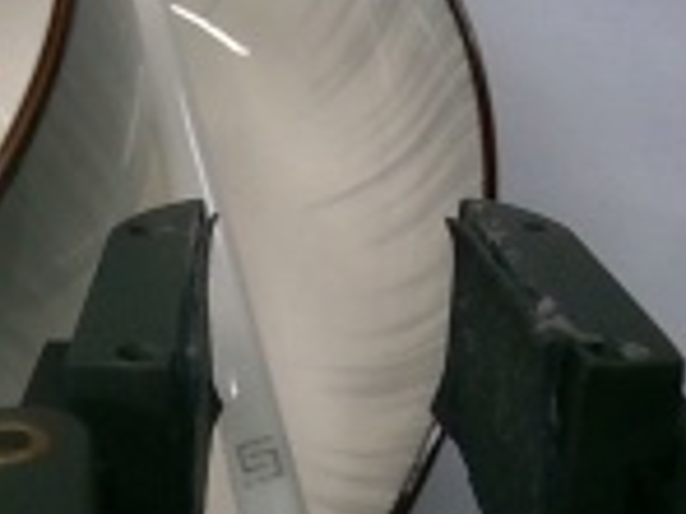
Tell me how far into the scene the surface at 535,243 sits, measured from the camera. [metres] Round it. 0.10
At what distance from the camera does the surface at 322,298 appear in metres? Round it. 0.15
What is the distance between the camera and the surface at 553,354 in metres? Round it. 0.08
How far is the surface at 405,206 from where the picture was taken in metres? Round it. 0.14
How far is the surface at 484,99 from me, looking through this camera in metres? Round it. 0.13
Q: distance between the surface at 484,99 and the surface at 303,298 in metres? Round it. 0.04
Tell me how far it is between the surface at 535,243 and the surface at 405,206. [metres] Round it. 0.05
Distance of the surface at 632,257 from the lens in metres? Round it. 0.15
